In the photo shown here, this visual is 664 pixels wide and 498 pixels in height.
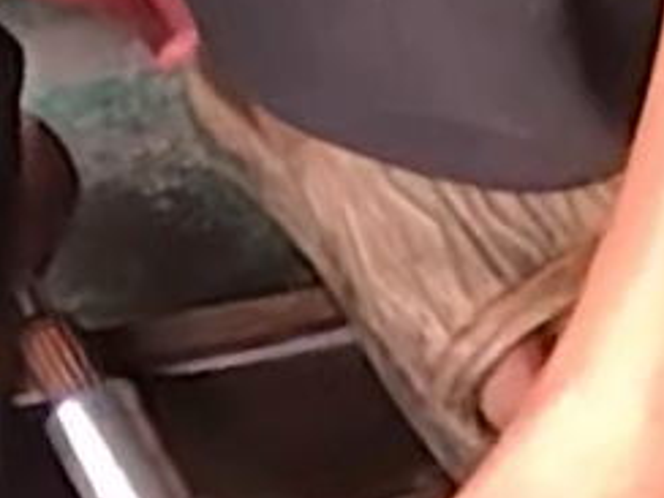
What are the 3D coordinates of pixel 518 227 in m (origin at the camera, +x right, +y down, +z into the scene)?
(0.050, -0.006, 0.504)

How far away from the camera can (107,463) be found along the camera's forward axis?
50.4 cm

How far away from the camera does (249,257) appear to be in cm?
67.5

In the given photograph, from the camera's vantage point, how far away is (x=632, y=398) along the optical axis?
1.143ft

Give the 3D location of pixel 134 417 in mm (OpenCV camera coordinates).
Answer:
(-53, 45, 511)

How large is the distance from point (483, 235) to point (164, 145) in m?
0.224

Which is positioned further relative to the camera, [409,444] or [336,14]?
[409,444]

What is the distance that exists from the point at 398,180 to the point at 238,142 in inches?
3.85

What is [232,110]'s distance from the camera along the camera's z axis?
59.4cm

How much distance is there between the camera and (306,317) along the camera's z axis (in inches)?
21.94

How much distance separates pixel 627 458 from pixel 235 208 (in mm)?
346

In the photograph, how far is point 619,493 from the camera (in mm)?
357

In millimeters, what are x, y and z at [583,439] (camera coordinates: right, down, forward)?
(48, 36, 354)

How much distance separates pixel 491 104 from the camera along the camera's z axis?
0.420 m

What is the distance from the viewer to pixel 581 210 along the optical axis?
50.9cm

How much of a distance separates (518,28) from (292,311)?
0.641ft

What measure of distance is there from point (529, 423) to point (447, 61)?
9.1 cm

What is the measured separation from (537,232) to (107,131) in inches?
9.55

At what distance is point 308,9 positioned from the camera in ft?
1.485
